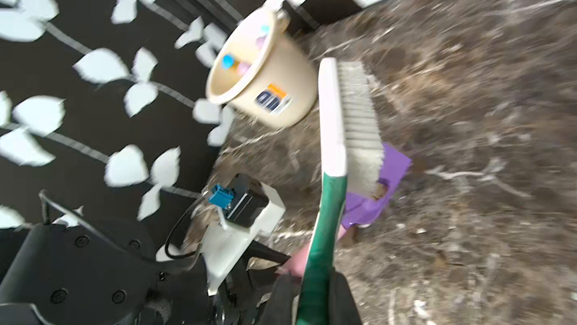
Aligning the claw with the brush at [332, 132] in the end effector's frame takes 1 centimetre to the right and 3 centimetres up.
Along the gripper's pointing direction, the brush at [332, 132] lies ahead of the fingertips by 5 centimetres.
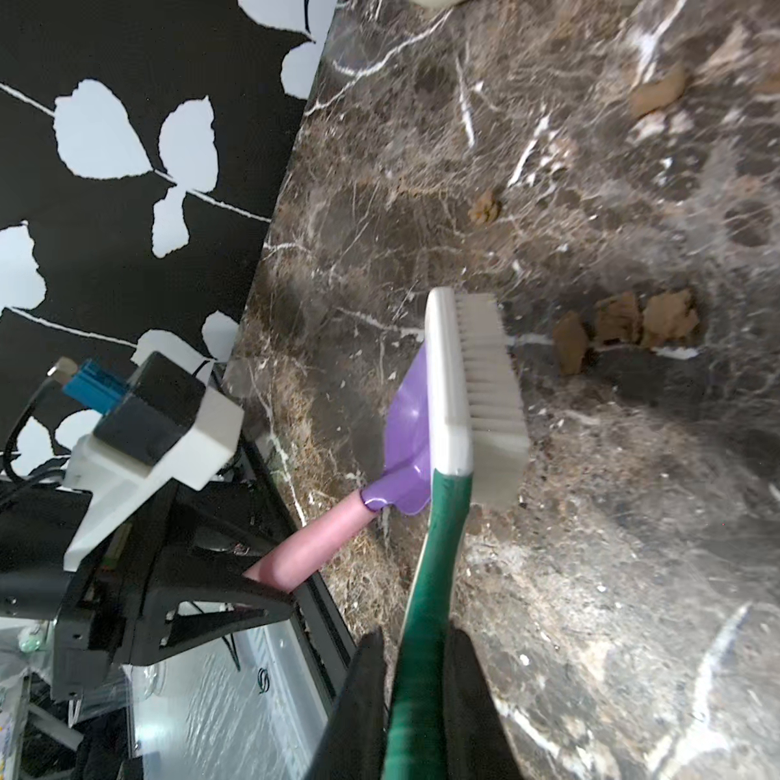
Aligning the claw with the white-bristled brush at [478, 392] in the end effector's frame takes 2 centimetres to the right and 3 centimetres up.
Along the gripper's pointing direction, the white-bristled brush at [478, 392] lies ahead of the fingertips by 6 centimetres.
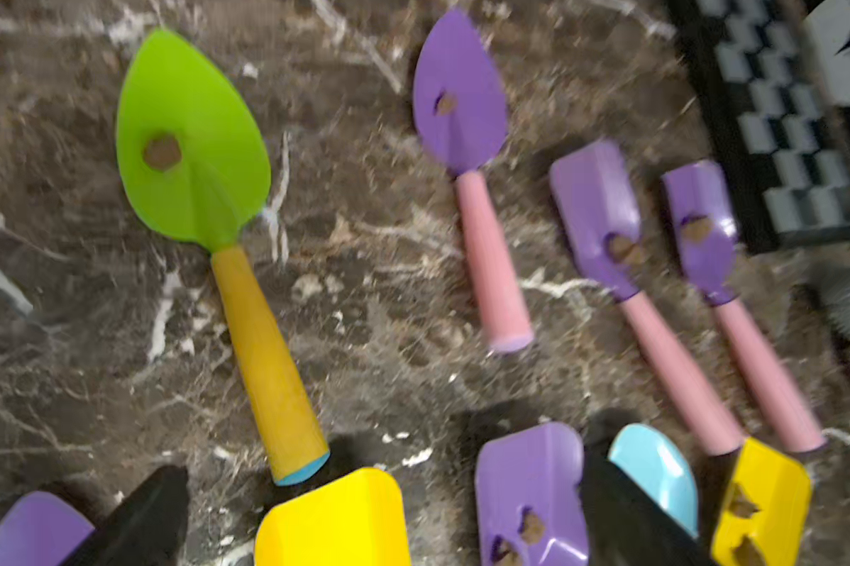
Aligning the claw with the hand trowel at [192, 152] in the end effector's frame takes 10 centimetres to the left and 0 centimetres up.
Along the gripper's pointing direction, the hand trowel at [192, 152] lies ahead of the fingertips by 17 centimetres.
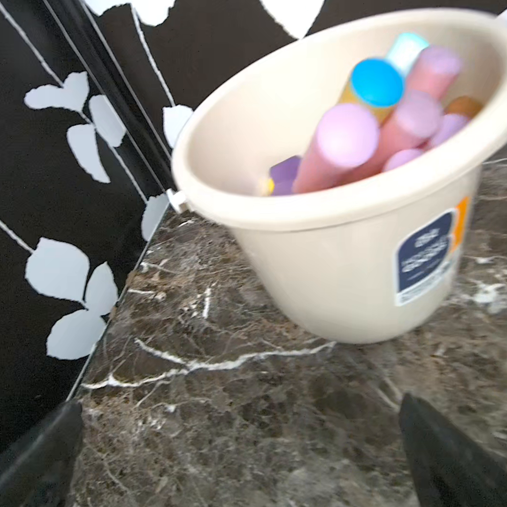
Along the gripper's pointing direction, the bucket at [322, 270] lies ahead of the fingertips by 10 centimetres.
